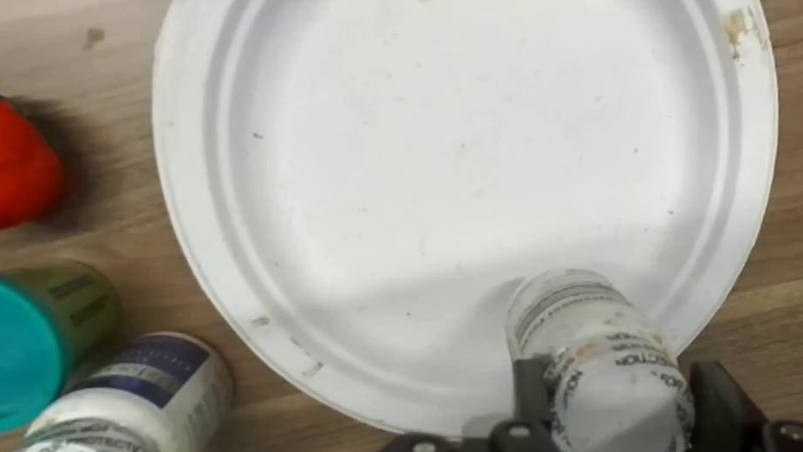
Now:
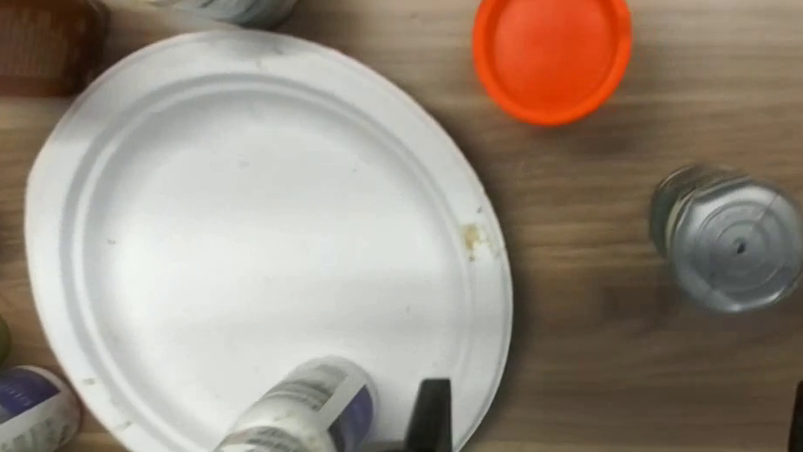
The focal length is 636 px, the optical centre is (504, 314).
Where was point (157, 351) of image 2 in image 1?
[330, 274]
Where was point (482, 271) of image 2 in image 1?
[747, 70]
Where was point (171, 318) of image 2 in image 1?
[345, 226]
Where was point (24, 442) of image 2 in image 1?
[203, 413]
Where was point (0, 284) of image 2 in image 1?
[99, 232]
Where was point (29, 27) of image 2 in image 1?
out of view
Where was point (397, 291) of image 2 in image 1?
[624, 131]
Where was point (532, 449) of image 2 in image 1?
[780, 293]
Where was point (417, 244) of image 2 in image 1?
[646, 66]
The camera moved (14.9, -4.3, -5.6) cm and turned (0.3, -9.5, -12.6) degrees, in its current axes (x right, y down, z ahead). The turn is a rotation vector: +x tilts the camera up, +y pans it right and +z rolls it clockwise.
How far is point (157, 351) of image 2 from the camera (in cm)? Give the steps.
In image 1: (330, 274)
Lens distortion: small
With the camera's turn undone = (330, 274) rotated by (-0.3, 9.5, 12.6) degrees = (451, 254)
Shift in x = 451 - 157 = 294 px
Pixels from centre = 451 - 504 = -53 px
Depth = (focal length × move right - pixels from centre × move ahead) / shift = (636 × 14.9 - (-53) × (-5.6)) / 294 = (9476.4 - 296.8) / 294 = 9179.6 / 294 = 31.2 cm
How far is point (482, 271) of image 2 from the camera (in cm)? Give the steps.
In image 1: (747, 70)
Lens distortion: small
With the camera's turn undone = (747, 70) rotated by (-0.3, 9.5, 12.6) degrees = (929, 128)
Shift in x = 929 - 482 = 447 px
Pixels from centre = 929 - 504 = 425 px
Depth = (focal length × move right - pixels from centre × move ahead) / shift = (636 × 14.9 - 425 × (-5.6)) / 447 = (9476.4 - (-2380)) / 447 = 11856.4 / 447 = 26.5 cm
